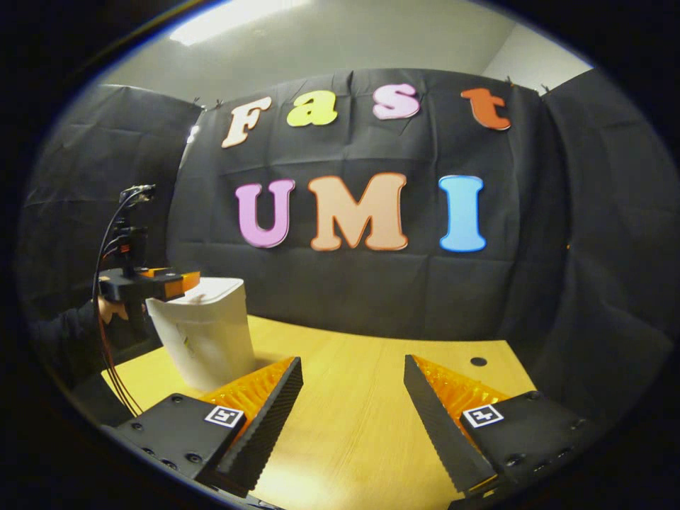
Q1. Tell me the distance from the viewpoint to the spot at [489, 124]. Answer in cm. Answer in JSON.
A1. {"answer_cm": 62.7}

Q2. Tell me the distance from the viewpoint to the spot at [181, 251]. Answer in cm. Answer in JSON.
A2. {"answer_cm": 106.0}

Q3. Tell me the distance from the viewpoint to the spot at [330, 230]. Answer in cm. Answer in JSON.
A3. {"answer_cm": 82.0}

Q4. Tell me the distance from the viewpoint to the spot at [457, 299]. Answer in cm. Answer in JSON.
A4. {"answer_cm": 68.9}

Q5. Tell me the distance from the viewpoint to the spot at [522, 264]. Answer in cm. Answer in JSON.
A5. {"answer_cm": 60.6}

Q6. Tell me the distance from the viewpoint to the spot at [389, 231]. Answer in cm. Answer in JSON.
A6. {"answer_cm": 75.6}

